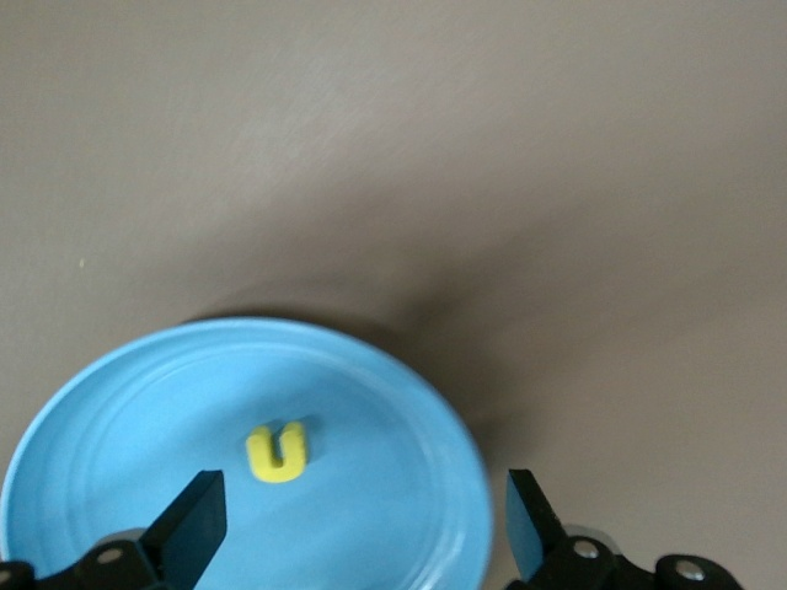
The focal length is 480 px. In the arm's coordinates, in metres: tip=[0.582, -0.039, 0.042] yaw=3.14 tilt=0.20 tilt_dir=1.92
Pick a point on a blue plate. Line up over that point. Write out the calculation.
Blue plate: at (406, 407)
Going straight down, the gripper lands at: (366, 421)
Offset right in the picture ≈ 0.017 m
Offset up in the picture ≈ 0.008 m
Picture right, in the arm's axes = (cos(yaw), sin(yaw)) = (cos(3.14), sin(3.14)) = (-1.000, 0.002)
Picture up, in the arm's axes = (-sin(yaw), cos(yaw)) = (-0.002, -1.000)
Move = offset right · picture right + offset up · picture up = 0.017 · (-1.000, 0.002) + 0.008 · (-0.002, -1.000) = (-0.017, -0.008) m
Target = tip + move = (0.582, -0.039) + (-0.017, -0.008) = (0.565, -0.047) m
Length of the move = √((-0.017)² + (-0.008)²) = 0.019 m
Lined up before moving (within 0.02 m)? 0.019 < 0.02, so yes
